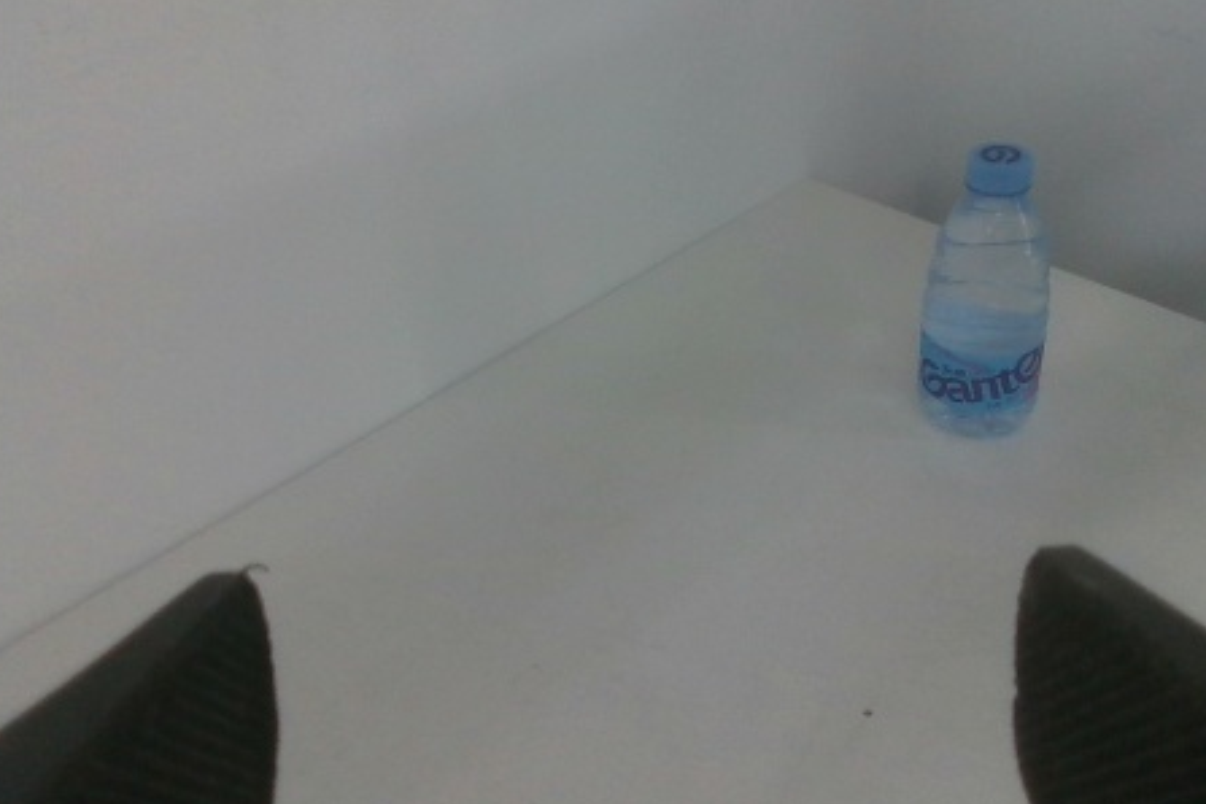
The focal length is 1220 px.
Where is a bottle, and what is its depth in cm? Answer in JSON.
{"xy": [986, 292], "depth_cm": 61.8}
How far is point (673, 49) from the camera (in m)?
0.80
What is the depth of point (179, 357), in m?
0.64
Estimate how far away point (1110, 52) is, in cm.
86.8
